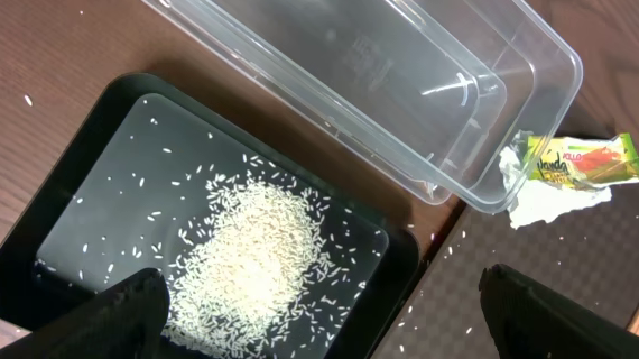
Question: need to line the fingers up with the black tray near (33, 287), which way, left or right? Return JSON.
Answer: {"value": "left"}

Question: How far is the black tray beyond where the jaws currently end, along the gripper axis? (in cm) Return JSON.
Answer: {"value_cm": 12}

